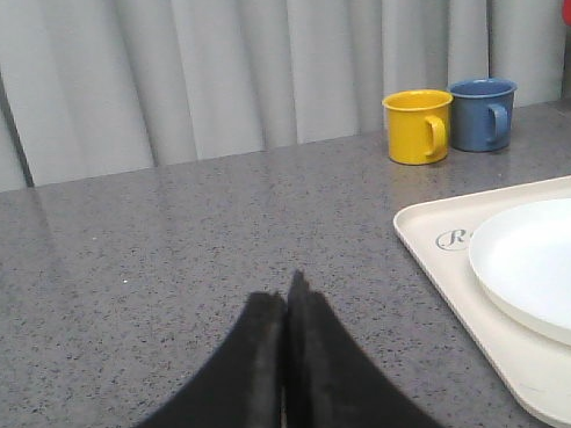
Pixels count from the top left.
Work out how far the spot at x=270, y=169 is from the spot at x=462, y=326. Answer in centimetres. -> 35.9 cm
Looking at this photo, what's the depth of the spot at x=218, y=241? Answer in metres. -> 0.538 m
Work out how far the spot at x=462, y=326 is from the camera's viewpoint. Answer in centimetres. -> 38.3 cm
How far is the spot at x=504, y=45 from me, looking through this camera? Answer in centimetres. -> 75.8 cm
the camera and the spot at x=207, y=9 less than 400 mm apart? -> nope
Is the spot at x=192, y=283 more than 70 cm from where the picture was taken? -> nope
